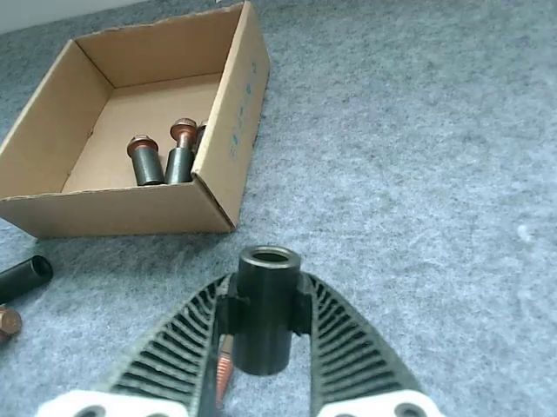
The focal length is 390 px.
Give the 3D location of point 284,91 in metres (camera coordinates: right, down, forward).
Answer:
(-0.003, -0.086, 0.289)

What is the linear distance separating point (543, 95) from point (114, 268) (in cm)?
27.2

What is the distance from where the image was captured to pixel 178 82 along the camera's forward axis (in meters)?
0.326

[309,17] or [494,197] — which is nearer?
[494,197]

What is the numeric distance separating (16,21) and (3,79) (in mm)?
104

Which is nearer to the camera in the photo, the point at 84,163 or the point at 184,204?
the point at 184,204

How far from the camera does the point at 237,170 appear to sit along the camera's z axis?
0.232 metres

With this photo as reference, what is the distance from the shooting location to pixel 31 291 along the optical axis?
0.804 feet

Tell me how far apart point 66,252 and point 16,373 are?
0.247ft

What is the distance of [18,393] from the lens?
208 millimetres

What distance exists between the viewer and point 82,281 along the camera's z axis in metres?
0.239

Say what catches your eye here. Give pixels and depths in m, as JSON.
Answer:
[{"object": "sleeve", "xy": [265, 343], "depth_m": 0.112}]

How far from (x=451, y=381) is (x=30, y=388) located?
210mm

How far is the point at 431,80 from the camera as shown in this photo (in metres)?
0.255

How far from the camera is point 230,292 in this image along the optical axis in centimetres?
11.1

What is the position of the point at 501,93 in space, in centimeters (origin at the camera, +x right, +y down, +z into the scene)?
(12.7, -6.9, 23.4)

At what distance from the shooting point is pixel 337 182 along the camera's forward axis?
0.230 meters

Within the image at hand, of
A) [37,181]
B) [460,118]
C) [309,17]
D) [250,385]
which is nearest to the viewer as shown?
[250,385]
